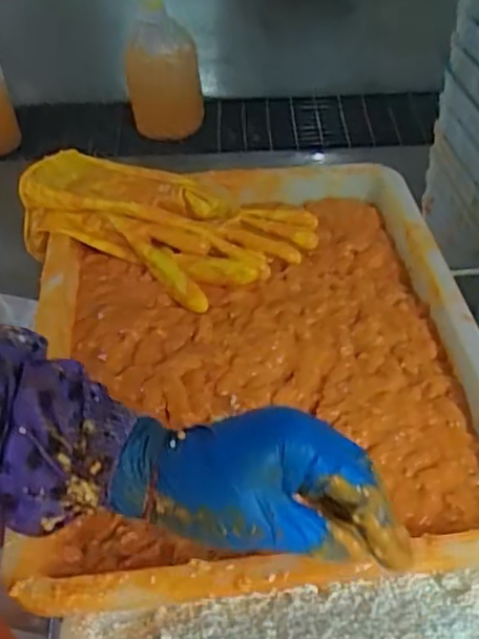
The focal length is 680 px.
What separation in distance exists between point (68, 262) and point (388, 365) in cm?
38.6

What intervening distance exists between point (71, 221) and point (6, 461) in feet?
1.754

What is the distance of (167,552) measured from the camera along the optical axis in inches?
19.22

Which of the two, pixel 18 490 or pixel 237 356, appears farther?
pixel 237 356

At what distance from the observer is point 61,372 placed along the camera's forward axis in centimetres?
37.7

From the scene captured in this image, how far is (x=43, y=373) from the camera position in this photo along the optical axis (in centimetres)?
36.7

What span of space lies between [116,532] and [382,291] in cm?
37.8

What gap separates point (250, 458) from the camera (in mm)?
337

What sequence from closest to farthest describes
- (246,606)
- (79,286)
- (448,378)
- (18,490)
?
(18,490), (246,606), (448,378), (79,286)

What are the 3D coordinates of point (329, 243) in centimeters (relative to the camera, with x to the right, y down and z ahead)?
(10.5, -8.6, 80.4)

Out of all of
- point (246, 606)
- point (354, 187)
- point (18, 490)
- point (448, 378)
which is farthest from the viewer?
point (354, 187)

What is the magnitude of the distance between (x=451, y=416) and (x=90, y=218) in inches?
19.06

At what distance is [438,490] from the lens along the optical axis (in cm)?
51.8

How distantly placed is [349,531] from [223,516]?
0.072m

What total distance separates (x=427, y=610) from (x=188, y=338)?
1.154 feet

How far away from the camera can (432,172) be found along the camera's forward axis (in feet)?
7.149

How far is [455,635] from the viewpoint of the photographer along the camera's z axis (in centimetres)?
39.1

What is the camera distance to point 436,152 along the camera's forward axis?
6.963 feet

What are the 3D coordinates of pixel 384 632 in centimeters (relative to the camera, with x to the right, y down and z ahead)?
(8.8, 19.0, 38.9)

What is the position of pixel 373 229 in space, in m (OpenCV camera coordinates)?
(0.164, -0.106, 0.842)

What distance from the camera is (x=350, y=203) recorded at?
0.910m

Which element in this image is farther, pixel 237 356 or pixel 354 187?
pixel 354 187
